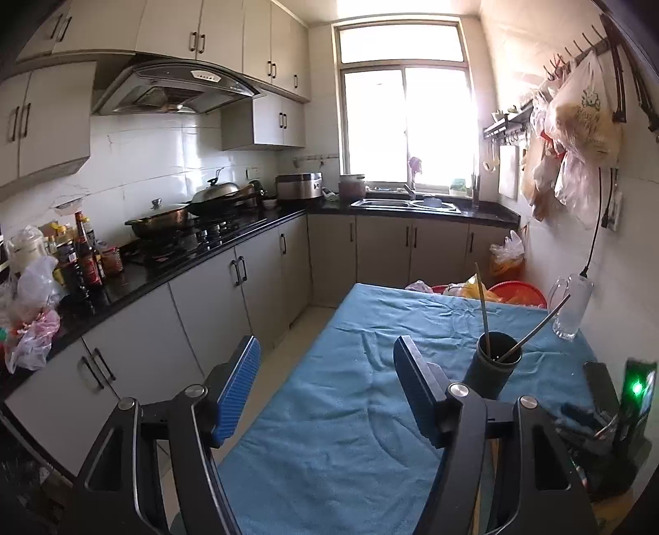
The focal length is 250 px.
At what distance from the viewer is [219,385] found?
78mm

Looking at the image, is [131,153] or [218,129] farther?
[218,129]

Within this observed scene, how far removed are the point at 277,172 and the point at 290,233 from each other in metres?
1.008

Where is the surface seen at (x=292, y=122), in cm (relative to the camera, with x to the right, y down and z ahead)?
(-29.3, -126.1, 182.8)

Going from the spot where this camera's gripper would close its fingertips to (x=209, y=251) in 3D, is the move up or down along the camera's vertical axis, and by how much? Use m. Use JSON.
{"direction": "up", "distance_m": 0.129}

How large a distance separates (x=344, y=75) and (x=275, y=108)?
806 mm

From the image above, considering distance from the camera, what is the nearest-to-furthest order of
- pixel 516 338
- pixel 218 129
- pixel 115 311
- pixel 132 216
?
pixel 516 338 → pixel 115 311 → pixel 132 216 → pixel 218 129

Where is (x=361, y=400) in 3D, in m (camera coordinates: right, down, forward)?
(0.054, 0.206, 0.376)

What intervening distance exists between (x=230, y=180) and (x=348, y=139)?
3.590ft

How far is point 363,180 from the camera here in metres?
1.884

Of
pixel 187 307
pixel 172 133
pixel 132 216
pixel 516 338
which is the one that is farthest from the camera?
pixel 172 133

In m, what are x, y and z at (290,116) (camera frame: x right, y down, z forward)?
(-0.310, -1.299, 1.777)

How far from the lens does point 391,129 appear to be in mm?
1866

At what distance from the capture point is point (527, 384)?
1.107ft

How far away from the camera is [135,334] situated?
2.131 ft

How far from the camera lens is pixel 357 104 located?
73.73 inches

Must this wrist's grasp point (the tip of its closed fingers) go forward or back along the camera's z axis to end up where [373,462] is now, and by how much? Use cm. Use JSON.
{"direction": "forward", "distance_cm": 13.8}

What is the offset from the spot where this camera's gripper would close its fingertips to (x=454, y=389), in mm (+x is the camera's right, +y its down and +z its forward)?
(43, 4, -59)

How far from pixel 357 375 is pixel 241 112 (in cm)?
171.5

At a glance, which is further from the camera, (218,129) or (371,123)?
(371,123)

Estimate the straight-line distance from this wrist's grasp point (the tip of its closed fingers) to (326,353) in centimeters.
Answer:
37.4

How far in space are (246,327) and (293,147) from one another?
60.63 inches

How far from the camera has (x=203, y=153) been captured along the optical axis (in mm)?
1413

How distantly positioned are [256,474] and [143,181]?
144.1cm

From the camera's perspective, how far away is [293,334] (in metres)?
1.710

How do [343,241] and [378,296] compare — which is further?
[343,241]

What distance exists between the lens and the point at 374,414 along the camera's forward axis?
34.6 centimetres
